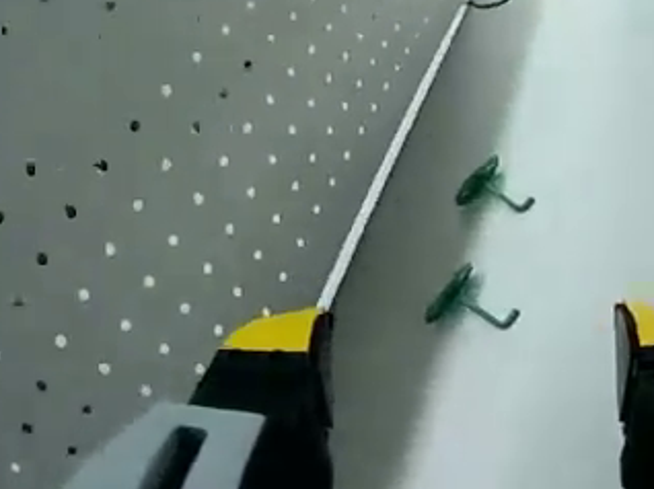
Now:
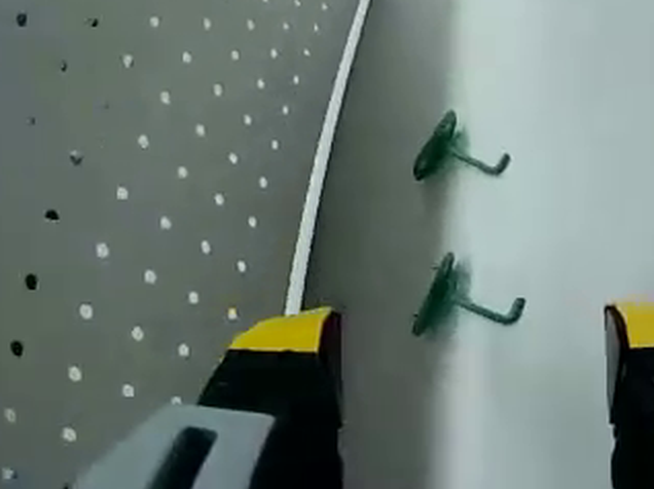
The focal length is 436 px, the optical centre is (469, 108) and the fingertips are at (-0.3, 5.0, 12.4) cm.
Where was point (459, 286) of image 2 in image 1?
[471, 291]
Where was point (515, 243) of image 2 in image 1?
[525, 266]
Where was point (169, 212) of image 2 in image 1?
[233, 222]
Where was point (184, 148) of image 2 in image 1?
[255, 170]
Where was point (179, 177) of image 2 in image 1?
[247, 196]
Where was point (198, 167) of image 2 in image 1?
[264, 188]
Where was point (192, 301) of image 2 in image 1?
[235, 295]
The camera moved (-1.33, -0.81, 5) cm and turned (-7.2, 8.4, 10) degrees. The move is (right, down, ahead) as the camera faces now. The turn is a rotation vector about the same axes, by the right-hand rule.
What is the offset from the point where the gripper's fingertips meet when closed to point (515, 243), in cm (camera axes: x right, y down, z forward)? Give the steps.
Match in image 1: (525, 266)
Lens distortion: too large to triangulate
Depth by eye ≈ 20.8 cm
Right of the camera ≈ 2.3 cm
Down from the camera ≈ 6.7 cm
From the fingertips = (right, down, depth) - fingertips = (2.3, 6.7, 20.8) - (-0.3, 5.0, 12.4) = (2.6, 1.7, 8.4) cm
Between the fingers? no
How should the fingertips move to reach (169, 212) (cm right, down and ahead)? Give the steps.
Match in image 1: (233, 222)
Lens distortion: too large to triangulate
Depth by eye ≈ 15.4 cm
Right of the camera ≈ -13.1 cm
Down from the camera ≈ 4.5 cm
From the fingertips = (right, down, depth) - fingertips = (-13.1, 4.5, 15.4) - (-0.3, 5.0, 12.4) = (-12.8, -0.5, 3.0) cm
Between the fingers? no
